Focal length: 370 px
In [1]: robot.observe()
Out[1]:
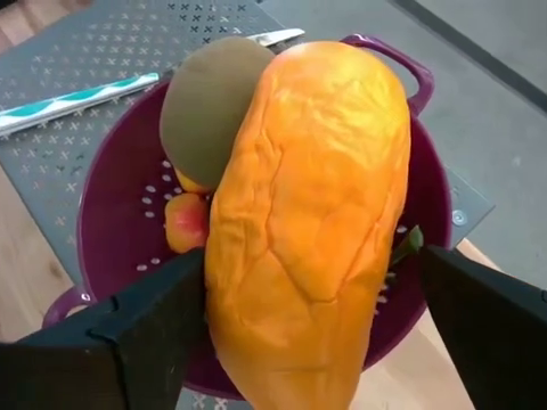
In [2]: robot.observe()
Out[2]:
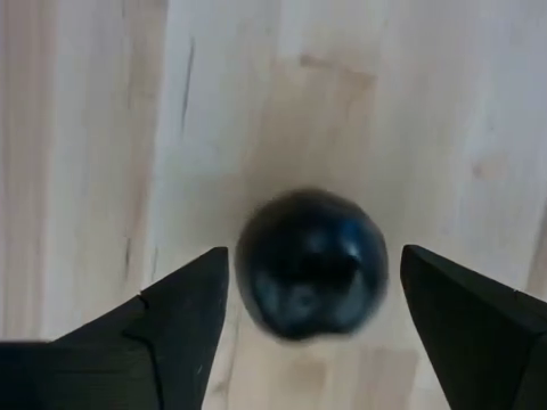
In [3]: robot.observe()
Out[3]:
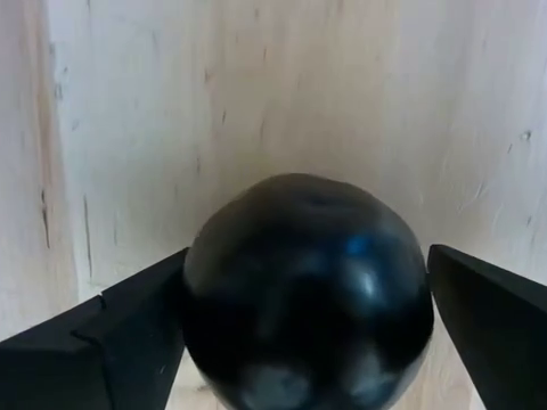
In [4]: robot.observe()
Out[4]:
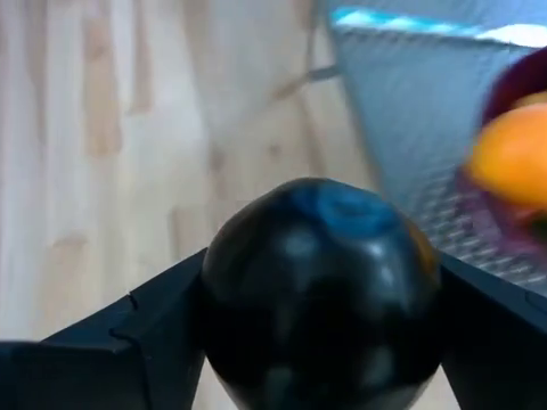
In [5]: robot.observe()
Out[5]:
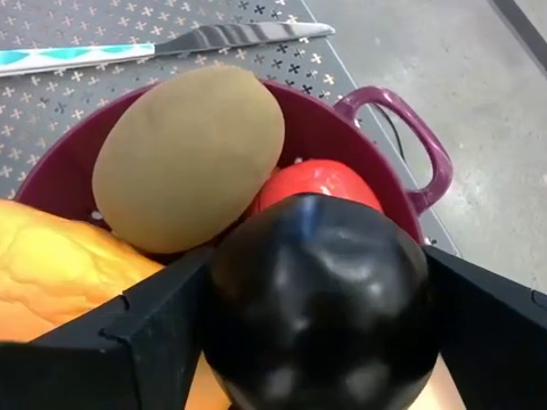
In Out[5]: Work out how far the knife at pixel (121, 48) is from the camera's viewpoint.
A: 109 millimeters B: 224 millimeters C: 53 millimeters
B
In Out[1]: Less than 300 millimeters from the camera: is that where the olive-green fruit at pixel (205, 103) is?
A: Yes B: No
A
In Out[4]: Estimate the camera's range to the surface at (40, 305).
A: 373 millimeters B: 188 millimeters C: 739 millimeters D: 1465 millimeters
A
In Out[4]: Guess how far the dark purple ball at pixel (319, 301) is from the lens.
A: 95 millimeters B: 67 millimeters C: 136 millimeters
B
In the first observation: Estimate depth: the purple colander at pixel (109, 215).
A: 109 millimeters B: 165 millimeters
B
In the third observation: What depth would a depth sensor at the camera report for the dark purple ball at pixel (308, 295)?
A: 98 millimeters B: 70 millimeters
B
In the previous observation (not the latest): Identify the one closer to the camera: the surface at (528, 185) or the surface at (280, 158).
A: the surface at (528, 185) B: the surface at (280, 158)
A
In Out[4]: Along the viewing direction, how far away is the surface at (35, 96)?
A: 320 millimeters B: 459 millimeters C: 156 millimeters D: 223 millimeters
B
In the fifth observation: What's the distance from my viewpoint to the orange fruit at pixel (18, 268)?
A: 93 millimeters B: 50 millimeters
A
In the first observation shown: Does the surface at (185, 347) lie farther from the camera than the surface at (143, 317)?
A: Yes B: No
A
